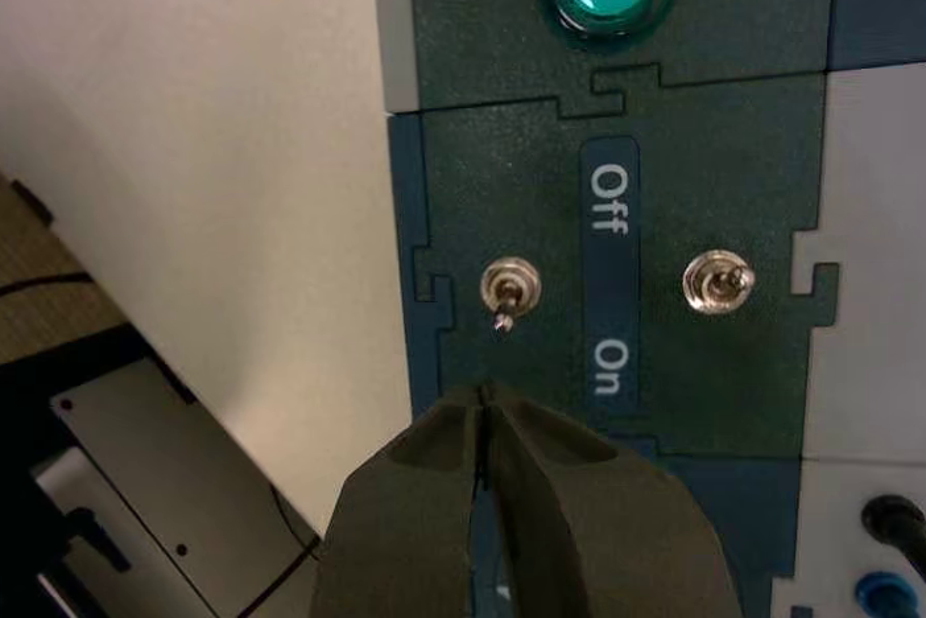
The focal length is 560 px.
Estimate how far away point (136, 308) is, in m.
0.296
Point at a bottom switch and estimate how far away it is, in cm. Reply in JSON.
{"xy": [511, 288], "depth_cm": 16.3}
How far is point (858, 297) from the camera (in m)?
0.145
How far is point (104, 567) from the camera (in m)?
0.369
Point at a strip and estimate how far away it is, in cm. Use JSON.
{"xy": [612, 276], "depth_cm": 15.8}
